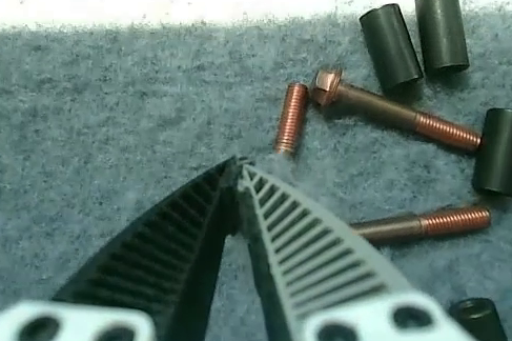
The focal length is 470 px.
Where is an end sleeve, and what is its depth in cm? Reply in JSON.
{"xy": [504, 152], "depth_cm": 19.1}
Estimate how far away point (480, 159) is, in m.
0.196
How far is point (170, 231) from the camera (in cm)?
10.3
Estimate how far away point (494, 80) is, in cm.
20.9
